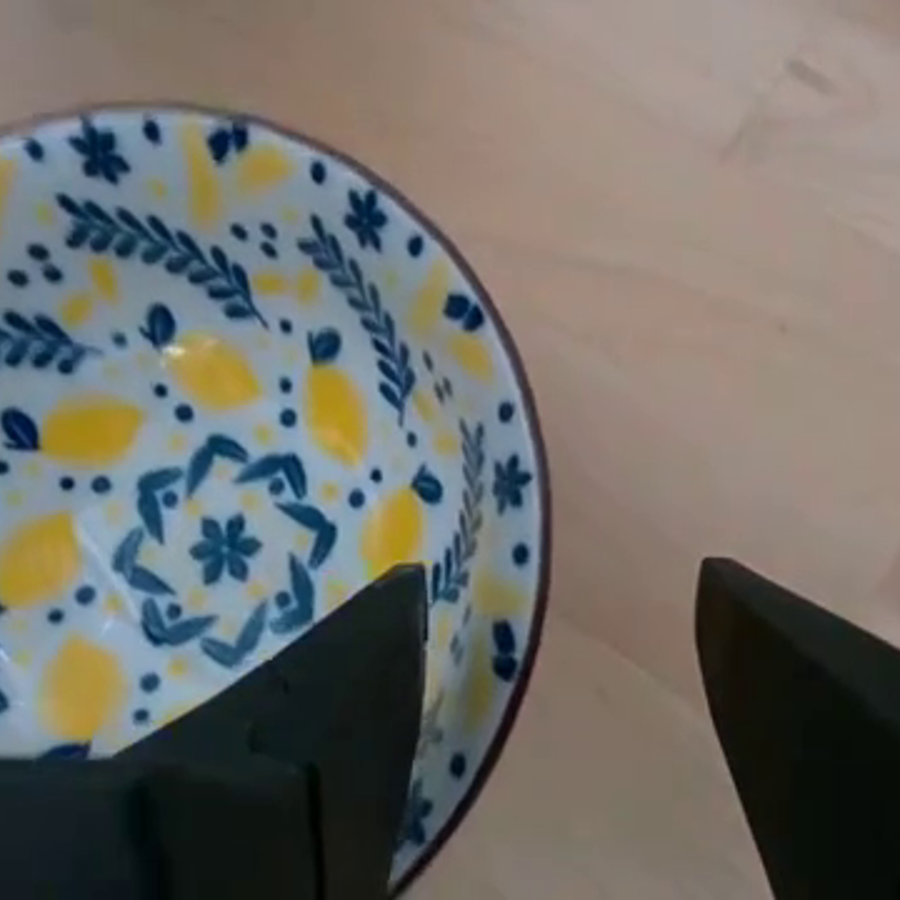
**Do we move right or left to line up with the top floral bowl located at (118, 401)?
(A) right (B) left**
B

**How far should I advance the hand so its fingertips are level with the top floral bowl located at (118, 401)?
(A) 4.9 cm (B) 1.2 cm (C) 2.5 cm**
A

